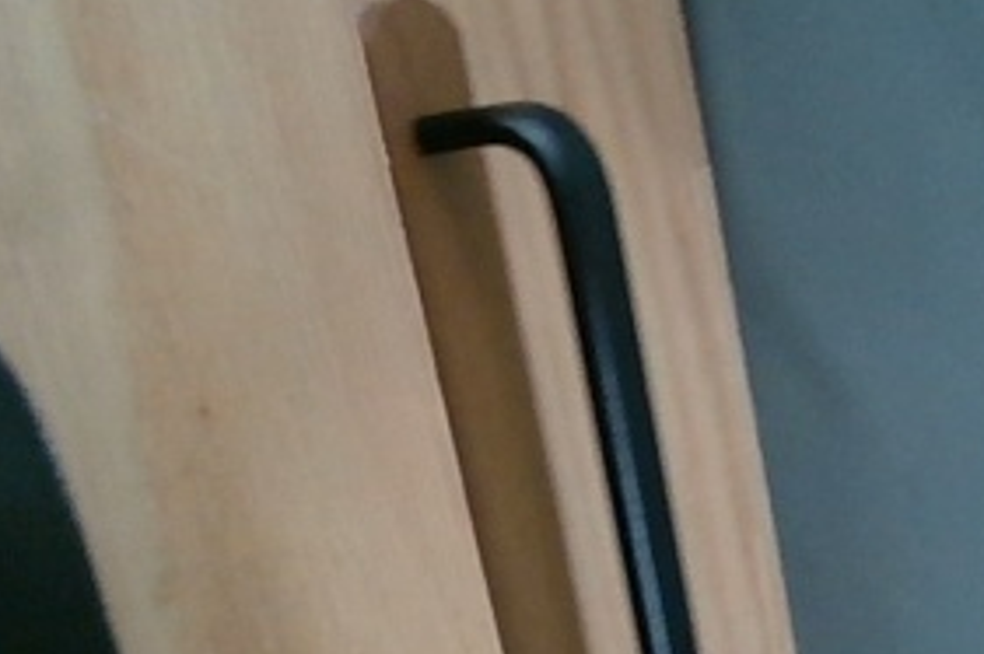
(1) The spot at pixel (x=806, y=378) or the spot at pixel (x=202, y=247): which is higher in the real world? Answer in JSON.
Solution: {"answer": "spot at pixel (x=202, y=247)"}
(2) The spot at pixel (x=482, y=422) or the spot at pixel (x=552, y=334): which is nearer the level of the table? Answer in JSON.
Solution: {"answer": "spot at pixel (x=552, y=334)"}
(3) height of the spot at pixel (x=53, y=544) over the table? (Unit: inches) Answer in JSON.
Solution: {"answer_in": 10.5}
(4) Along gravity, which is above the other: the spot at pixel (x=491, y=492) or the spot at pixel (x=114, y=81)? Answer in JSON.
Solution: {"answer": "spot at pixel (x=114, y=81)"}
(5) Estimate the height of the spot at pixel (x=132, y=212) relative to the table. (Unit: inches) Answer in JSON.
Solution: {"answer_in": 8.4}
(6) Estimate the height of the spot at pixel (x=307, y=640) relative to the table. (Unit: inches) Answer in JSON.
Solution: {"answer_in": 8.0}
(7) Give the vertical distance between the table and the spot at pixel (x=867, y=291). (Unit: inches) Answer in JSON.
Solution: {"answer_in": 0.0}
